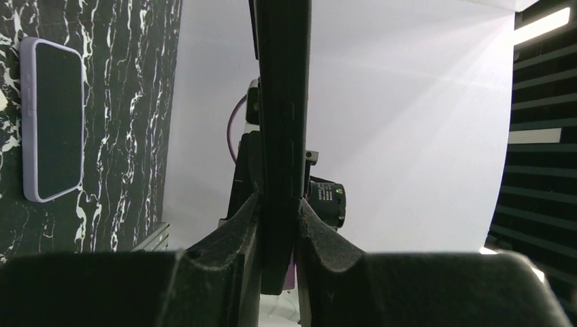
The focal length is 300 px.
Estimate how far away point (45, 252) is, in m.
0.308
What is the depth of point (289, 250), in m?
0.116
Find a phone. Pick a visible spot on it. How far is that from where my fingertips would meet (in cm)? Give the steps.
Where the fingertips would meet: pixel (278, 201), depth ≈ 14.9 cm
Phone: pixel (51, 61), depth ≈ 27.1 cm
Forward = object depth - fingertip depth = 27.1 - 14.9 = 12.2 cm
Right of the fingertips ≈ -21.4 cm
Down from the fingertips ≈ -11.5 cm
Total distance = √(forward² + right² + down²) = √(12.2² + (-21.4)² + (-11.5)²) = 27.2 cm
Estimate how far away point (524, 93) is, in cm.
214.8
